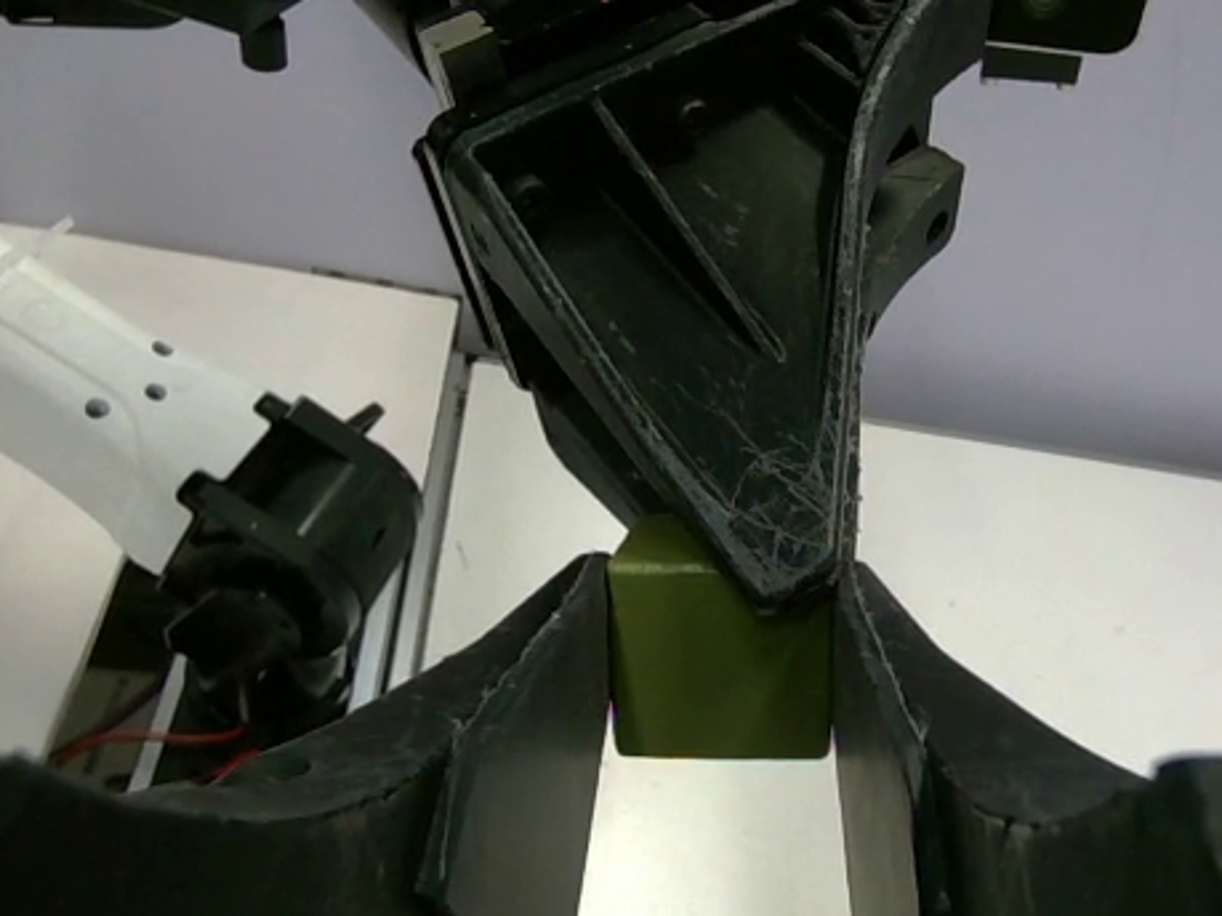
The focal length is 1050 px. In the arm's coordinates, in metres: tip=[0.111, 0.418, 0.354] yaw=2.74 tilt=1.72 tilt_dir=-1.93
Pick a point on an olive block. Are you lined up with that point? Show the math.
Olive block: pixel (717, 677)
Where the gripper would land, going straight down: (719, 584)
Offset right in the picture ≈ 0.001 m
Offset up in the picture ≈ -0.015 m
Picture right, in the arm's axes = (cos(yaw), sin(yaw)) = (cos(2.74), sin(2.74)) = (-0.920, 0.391)
Picture up, in the arm's axes = (-sin(yaw), cos(yaw)) = (-0.391, -0.920)
Move = offset right * picture right + offset up * picture up = 0.001 * (-0.920, 0.391) + (-0.015) * (-0.391, -0.920) = (0.005, 0.014) m
Target = tip + move = (0.111, 0.418) + (0.005, 0.014) = (0.116, 0.432) m
Distance to move = sqrt(0.005^2 + 0.014^2) = 0.015 m
Lined up (within 0.02 m)? 0.015 < 0.02, so yes
